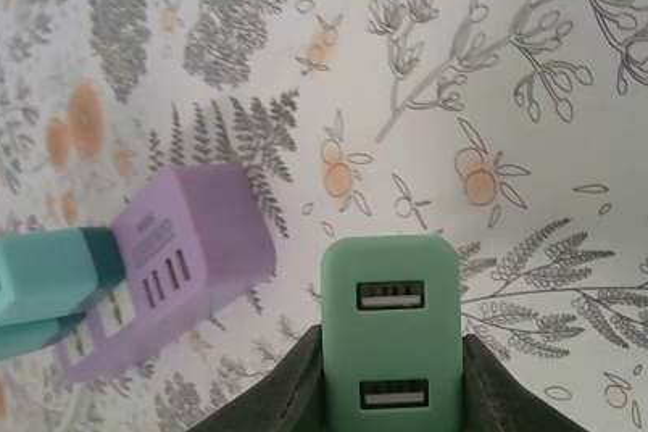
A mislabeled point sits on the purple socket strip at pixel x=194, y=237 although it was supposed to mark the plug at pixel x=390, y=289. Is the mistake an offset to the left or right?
Left
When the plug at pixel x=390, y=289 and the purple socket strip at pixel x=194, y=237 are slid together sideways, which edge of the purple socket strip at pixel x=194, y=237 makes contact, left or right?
Right
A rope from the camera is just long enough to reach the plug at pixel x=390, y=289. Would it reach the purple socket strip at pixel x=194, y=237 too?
No
